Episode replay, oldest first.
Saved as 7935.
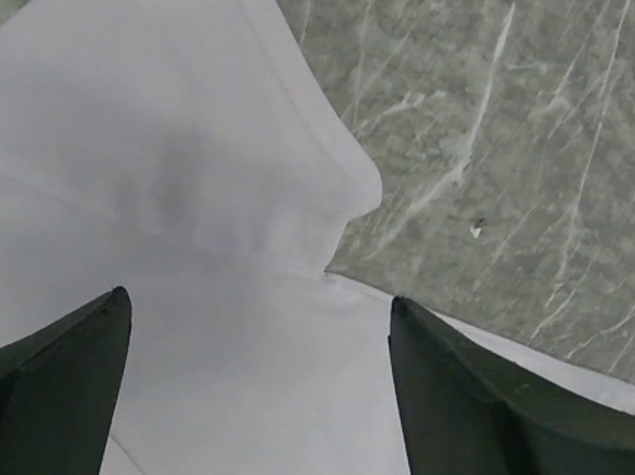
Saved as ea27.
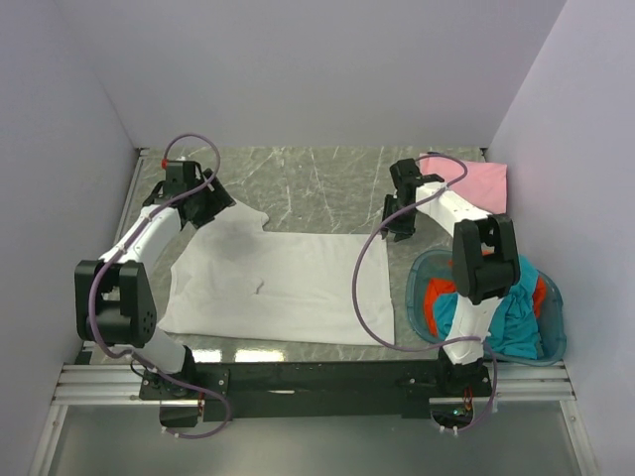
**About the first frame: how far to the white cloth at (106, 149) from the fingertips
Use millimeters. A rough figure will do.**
I estimate 119 mm.

